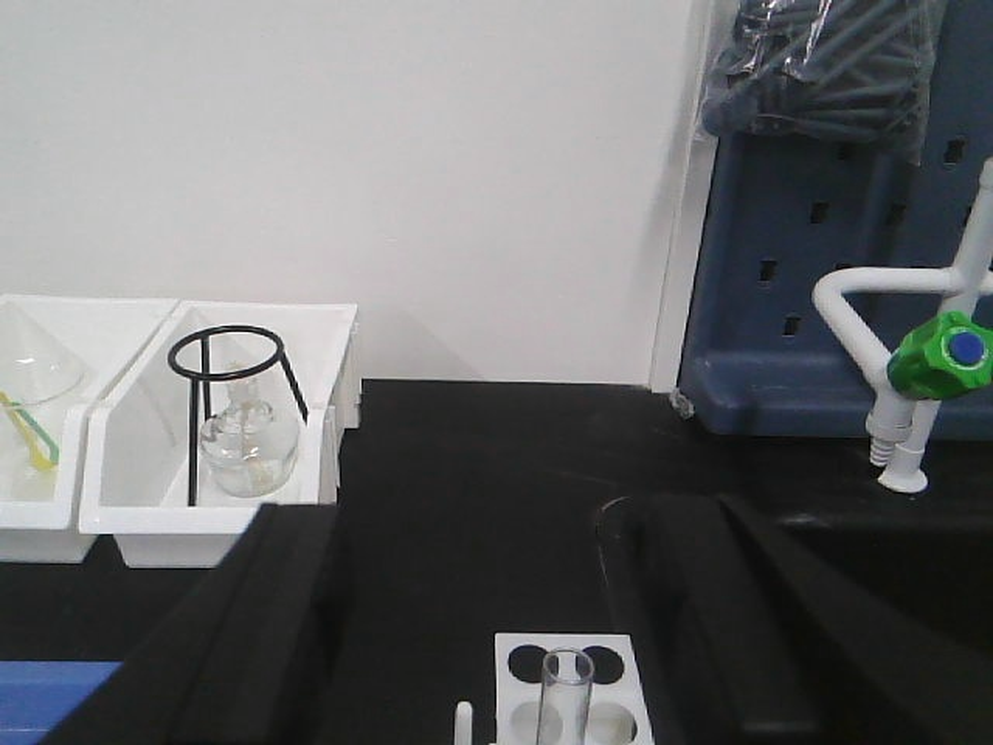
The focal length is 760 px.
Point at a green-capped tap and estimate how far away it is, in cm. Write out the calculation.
Pixel: (942, 360)
Opposite edges: (940, 314), (940, 399)
Apparent size = 399 - 314 = 85 px
Physical size ≈ 4.5 cm
Depth = focal length * physical size / apparent size = 760 * 4.5 / 85 = 40.2 cm
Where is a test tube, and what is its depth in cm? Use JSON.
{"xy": [567, 668], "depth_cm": 34.8}
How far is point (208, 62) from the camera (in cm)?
64.7
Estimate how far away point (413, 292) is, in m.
0.747
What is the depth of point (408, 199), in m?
0.703
